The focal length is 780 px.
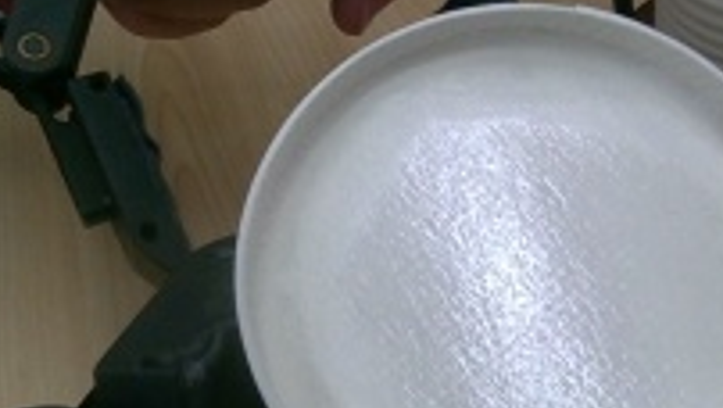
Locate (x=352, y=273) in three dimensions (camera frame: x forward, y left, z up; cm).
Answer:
(7.6, 0.1, -0.7)

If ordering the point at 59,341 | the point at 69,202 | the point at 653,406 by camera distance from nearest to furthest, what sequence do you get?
the point at 653,406
the point at 59,341
the point at 69,202

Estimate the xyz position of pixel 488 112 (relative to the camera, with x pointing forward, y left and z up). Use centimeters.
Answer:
(8.1, -1.3, 0.9)

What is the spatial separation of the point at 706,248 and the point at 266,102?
272mm

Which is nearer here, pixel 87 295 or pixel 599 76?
pixel 599 76

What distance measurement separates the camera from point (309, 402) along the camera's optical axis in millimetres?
70

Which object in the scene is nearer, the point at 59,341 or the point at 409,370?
the point at 409,370

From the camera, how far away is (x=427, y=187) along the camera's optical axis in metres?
0.08

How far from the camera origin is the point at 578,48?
0.08 m

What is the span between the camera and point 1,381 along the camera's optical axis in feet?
0.92

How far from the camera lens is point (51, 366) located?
0.28 metres

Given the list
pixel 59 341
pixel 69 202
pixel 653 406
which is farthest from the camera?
pixel 69 202

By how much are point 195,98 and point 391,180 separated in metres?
0.28

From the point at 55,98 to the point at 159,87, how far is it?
21.3 centimetres

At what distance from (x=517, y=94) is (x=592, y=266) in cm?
2.0

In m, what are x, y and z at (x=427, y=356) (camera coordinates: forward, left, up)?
(0.072, -0.006, -0.014)

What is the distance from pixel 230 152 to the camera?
31.9 centimetres

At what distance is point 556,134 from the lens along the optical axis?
7.9cm

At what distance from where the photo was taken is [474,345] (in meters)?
0.07

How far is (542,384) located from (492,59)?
3.4cm

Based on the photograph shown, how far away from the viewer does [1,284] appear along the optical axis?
0.31 metres

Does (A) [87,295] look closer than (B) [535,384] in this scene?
No

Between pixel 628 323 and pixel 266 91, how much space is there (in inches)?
10.98
